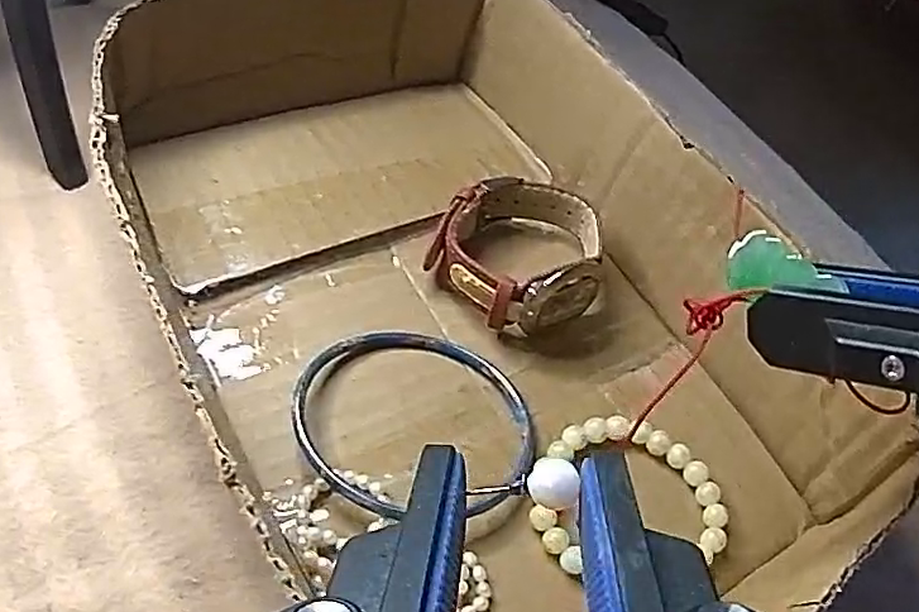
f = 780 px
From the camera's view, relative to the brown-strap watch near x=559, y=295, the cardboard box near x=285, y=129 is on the left.
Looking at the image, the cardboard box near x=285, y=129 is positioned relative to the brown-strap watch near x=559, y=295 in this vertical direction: up.
